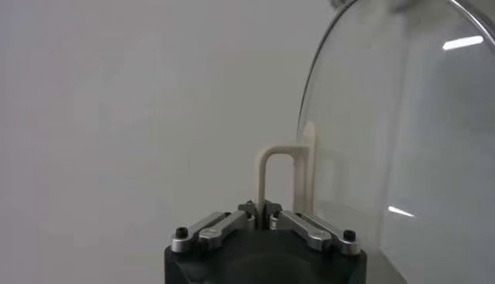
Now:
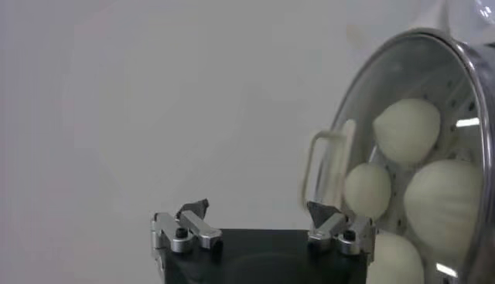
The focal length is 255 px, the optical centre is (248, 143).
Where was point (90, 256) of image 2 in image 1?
[138, 103]
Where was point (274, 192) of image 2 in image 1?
[295, 17]
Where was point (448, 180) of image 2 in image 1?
out of view
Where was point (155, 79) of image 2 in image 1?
out of view
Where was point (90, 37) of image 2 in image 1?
out of view
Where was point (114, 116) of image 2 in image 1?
out of view
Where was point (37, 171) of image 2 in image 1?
[76, 32]
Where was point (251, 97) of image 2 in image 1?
out of view
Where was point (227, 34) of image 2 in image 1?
out of view
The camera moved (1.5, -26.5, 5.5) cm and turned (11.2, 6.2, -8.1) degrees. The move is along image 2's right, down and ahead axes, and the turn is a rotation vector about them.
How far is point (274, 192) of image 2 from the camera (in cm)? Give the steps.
Same point in image 1: (295, 17)
Lens distortion: small
Corrected for the turn = (295, 17) rotated by (-11.2, -6.2, 8.1) degrees = (277, 81)
Disparity in y = 81 - 192 = -111 px
Pixels from centre = 81 - 143 = -62 px
Depth = (focal length * move down - pixels from centre * move ahead) / disparity = (255 * (-26.5) - (-62) * 5.5) / (-111) = (-6757.5 - (-341)) / (-111) = -6416.5 / (-111) = 57.8 cm
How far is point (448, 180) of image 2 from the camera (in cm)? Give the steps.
Same point in image 1: out of view, so can't triangulate
Depth: about 19.0 cm
